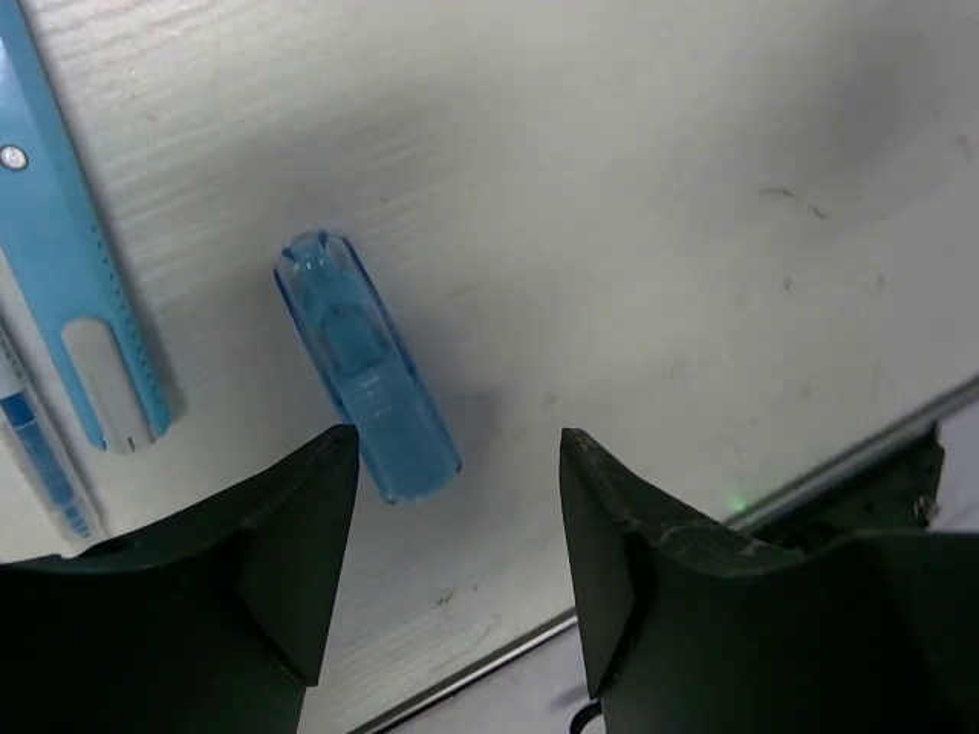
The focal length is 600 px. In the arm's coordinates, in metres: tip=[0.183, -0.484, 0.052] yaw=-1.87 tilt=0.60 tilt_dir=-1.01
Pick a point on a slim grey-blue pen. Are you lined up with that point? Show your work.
Slim grey-blue pen: at (39, 451)
Where the gripper would land, going straight down: (425, 399)
Error right in the image ≈ -0.096 m
Error up in the image ≈ -0.001 m
Image right, in the arm's axes = (cos(yaw), sin(yaw)) = (cos(-1.87), sin(-1.87)) = (-0.295, -0.956)
Image up, in the arm's axes = (-sin(yaw), cos(yaw)) = (0.956, -0.295)
Move = error right * image right + error up * image up = -0.096 * (-0.295, -0.956) + (-0.001) * (0.956, -0.295) = (0.027, 0.092) m
Target = tip + move = (0.183, -0.484) + (0.027, 0.092) = (0.210, -0.392) m
Distance to move = sqrt(0.027^2 + 0.092^2) = 0.096 m
Lined up (within 0.02 m)? 0.096 >= 0.02, so no
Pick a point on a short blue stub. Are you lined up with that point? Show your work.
Short blue stub: at (364, 367)
Where the gripper would land, going straight down: (425, 399)
Error right in the image ≈ -0.016 m
Error up in the image ≈ 0.013 m
Image right, in the arm's axes = (cos(yaw), sin(yaw)) = (cos(-1.87), sin(-1.87)) = (-0.295, -0.956)
Image up, in the arm's axes = (-sin(yaw), cos(yaw)) = (0.956, -0.295)
Move = error right * image right + error up * image up = -0.016 * (-0.295, -0.956) + 0.013 * (0.956, -0.295) = (0.017, 0.011) m
Target = tip + move = (0.183, -0.484) + (0.017, 0.011) = (0.200, -0.473) m
Distance to move = sqrt(0.017^2 + 0.011^2) = 0.02025 m
Lined up (within 0.02 m)? 0.02025 >= 0.02, so no
